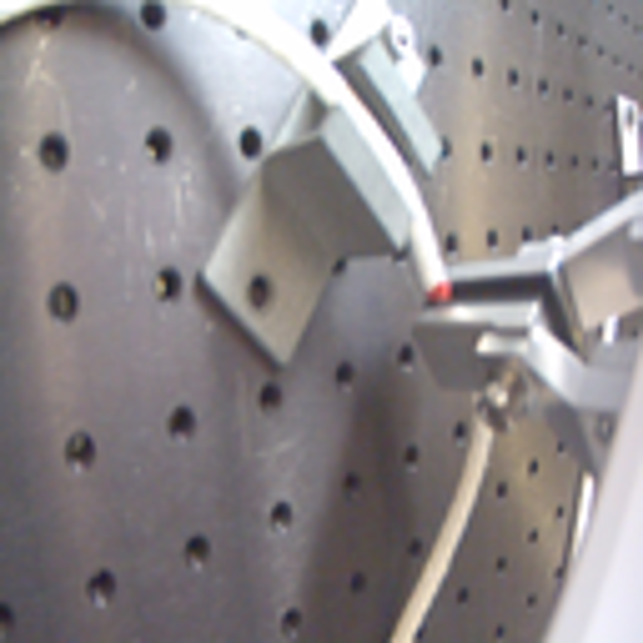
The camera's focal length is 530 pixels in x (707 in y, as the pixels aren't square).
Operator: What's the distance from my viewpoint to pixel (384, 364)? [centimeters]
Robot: The z-distance from the camera to pixel (384, 364) is 15.8cm.
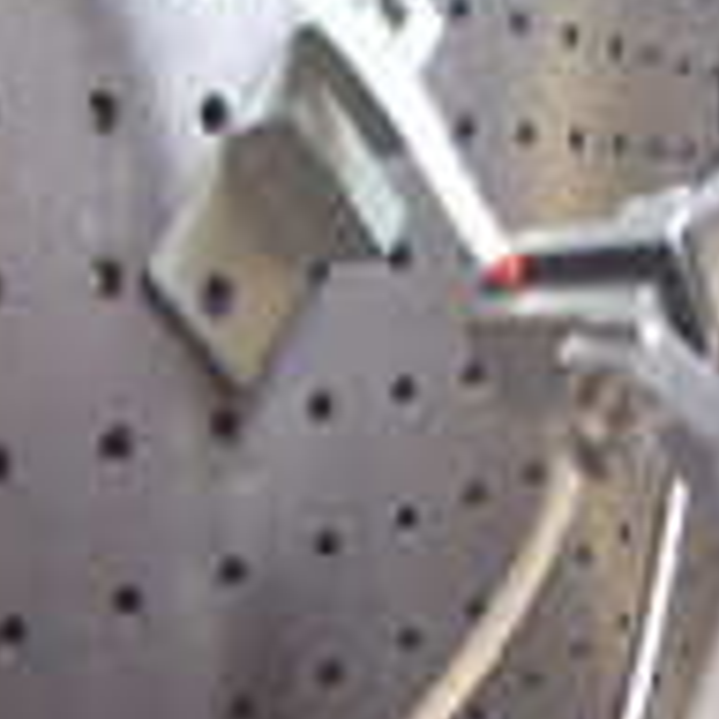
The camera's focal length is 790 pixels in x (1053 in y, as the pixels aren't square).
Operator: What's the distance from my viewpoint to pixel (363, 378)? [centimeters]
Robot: The z-distance from the camera to pixel (363, 378) is 18.6cm.
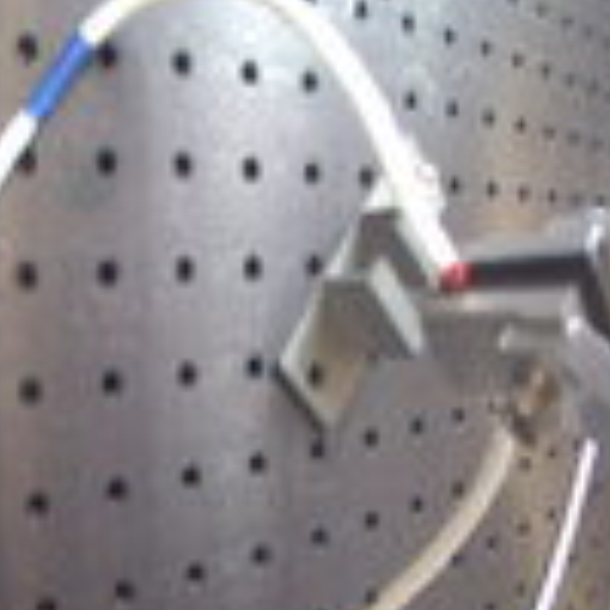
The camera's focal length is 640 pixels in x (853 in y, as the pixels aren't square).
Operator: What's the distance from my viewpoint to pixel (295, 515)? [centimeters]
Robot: The z-distance from the camera to pixel (295, 515) is 22.1cm.
